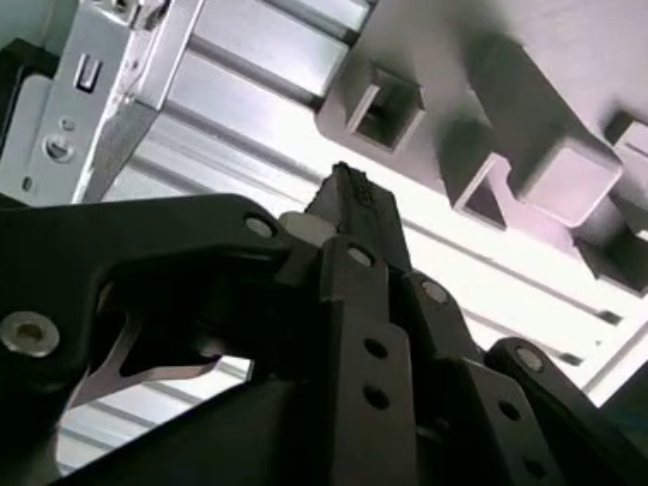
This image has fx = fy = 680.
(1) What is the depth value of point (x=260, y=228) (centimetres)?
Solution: About 12 cm from the camera.
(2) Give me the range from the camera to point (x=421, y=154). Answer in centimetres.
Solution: Around 38 cm.
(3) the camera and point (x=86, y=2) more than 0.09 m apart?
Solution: Yes.
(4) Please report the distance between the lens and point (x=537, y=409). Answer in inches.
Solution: 4 in.
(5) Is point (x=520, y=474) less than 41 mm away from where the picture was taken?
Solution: No.
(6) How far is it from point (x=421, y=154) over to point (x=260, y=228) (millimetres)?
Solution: About 271 mm apart.
